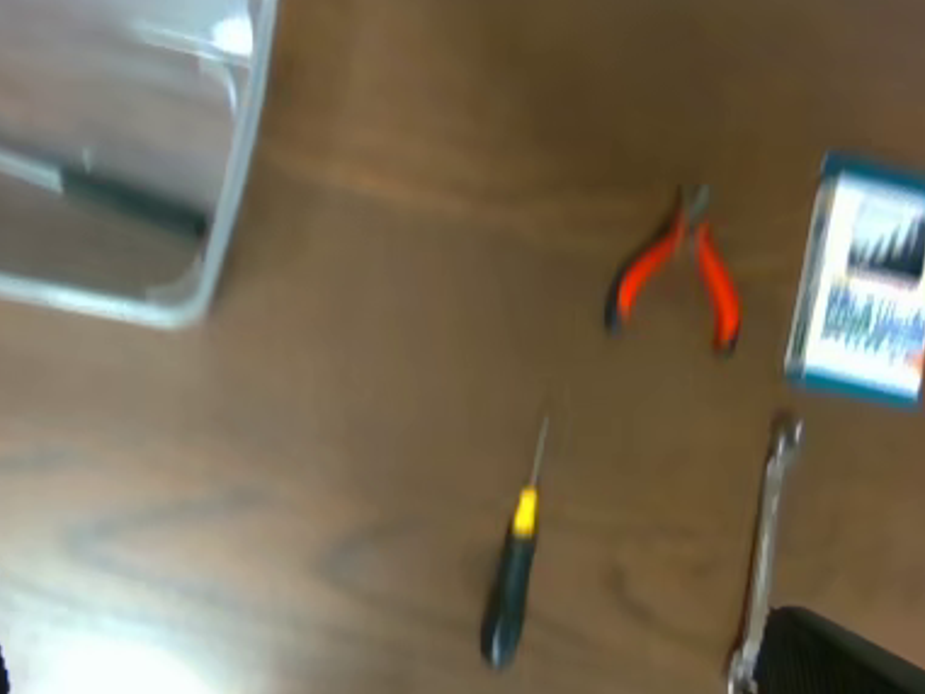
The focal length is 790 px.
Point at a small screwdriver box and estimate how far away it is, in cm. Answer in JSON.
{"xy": [882, 214], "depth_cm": 47.1}
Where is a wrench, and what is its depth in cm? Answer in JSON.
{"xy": [785, 425], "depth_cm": 48.1}
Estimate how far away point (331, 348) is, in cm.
45.8
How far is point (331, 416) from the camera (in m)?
0.456
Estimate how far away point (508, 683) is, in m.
0.460
